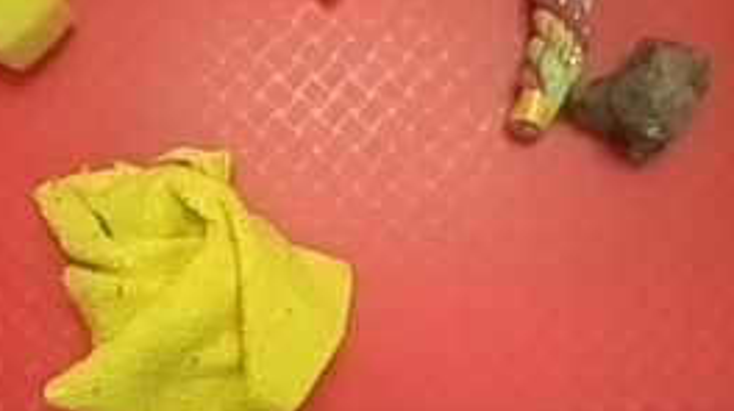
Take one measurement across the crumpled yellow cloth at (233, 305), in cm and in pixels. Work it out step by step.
True size: about 7.7 cm
Opposite edges: (82, 314), (352, 299)
Apparent size = sqrt((352 - 82)^2 + (314 - 299)^2) = 270 px
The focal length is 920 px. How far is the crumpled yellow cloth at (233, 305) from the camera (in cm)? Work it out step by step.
Depth = focal length * true size / apparent size = 920 * 7.7 / 270 = 26.2 cm
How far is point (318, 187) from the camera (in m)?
0.28
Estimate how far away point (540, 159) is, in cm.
28.8
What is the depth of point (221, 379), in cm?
26.1
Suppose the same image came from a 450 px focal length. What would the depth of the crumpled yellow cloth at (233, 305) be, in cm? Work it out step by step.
Depth = focal length * true size / apparent size = 450 * 7.7 / 270 = 12.8 cm
